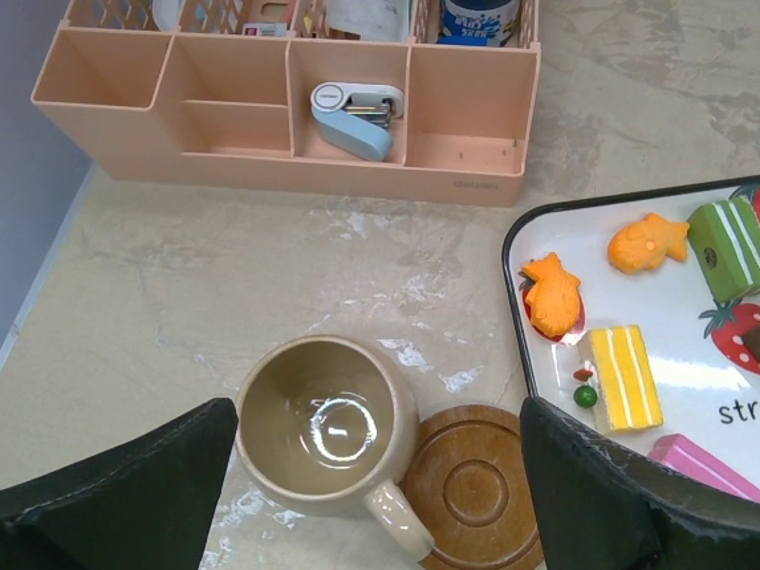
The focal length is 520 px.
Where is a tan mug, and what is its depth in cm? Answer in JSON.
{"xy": [328, 414], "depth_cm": 33.6}
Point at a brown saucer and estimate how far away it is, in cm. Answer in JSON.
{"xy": [464, 484], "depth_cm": 32.6}
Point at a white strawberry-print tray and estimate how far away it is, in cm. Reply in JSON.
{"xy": [732, 410], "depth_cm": 33.5}
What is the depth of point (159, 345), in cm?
37.0
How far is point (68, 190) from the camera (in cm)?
44.3
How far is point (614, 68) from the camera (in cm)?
42.6
